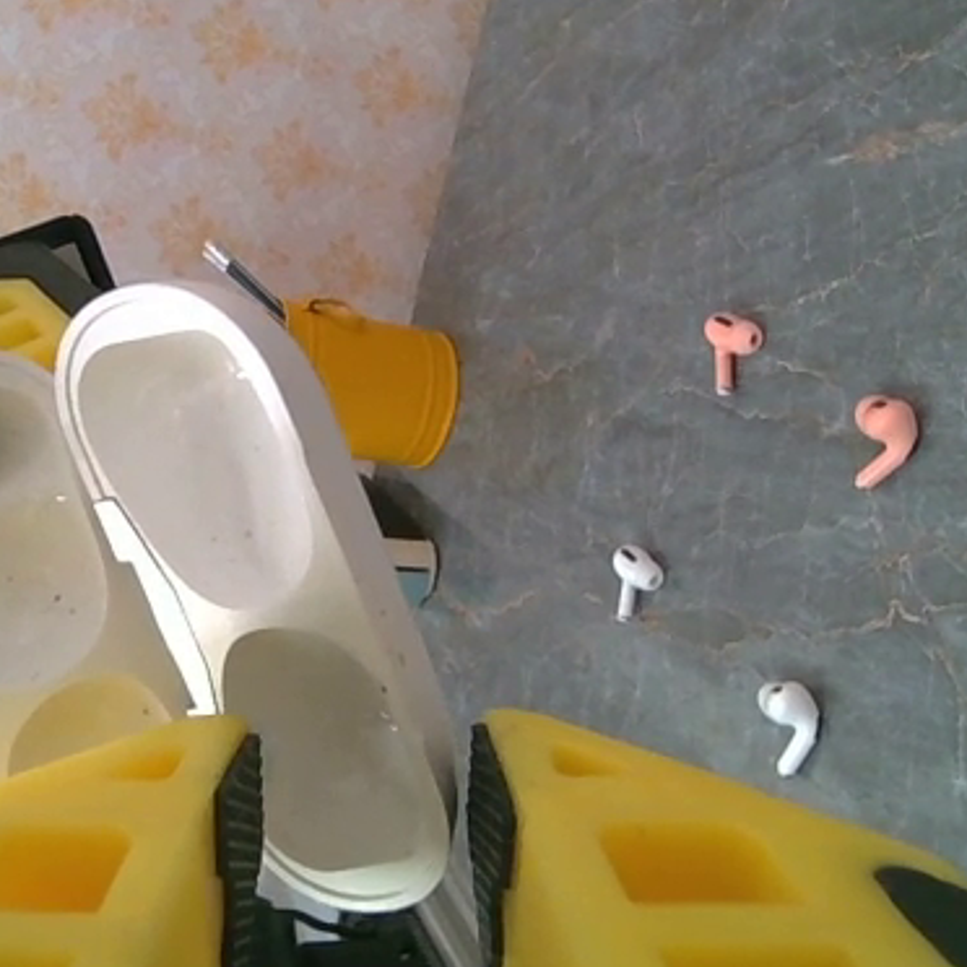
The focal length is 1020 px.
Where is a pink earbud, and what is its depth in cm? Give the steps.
Pixel: (885, 419)
Edge pixels: (886, 396), (886, 477)
Apparent span = 477 - 396 = 81 px
Physical span ≈ 2.7 cm
Depth = focal length · physical span / apparent span = 1020 · 2.7 / 81 = 34.0 cm
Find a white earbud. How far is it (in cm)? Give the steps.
Pixel: (786, 705)
Edge pixels: (781, 682), (804, 759)
Apparent span = √((804 - 781)² + (759 - 682)²) = 80 px
Physical span ≈ 2.7 cm
Depth = focal length · physical span / apparent span = 1020 · 2.7 / 80 = 34.4 cm
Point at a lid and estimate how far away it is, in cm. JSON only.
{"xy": [175, 557], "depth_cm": 10.0}
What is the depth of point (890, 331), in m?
0.345
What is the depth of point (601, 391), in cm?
49.7
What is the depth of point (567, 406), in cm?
52.2
